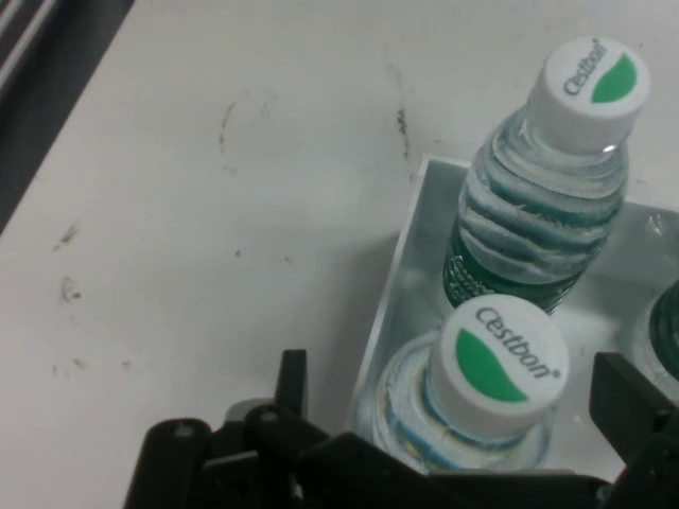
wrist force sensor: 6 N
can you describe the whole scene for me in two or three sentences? a black gripper reaches in from the bottom of the view over a scuffed white surface. on the right is a shallow light-coloured box holding clear bottles with green labels, and the two visible caps are white with a green leaf and the word c'estbon. the left side of the surface is mostly empty apart from some dark marks.
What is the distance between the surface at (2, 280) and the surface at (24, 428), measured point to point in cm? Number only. 9.4
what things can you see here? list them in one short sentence there are some water bottles, a light-coloured tray or box, a white tabletop and black gripper fingers.
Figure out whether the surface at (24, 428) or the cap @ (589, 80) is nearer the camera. cap @ (589, 80)
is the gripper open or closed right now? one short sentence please the gripper is open, with its two fingers spread apart.
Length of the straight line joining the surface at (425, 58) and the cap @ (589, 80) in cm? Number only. 27.3
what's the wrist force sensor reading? 6 N
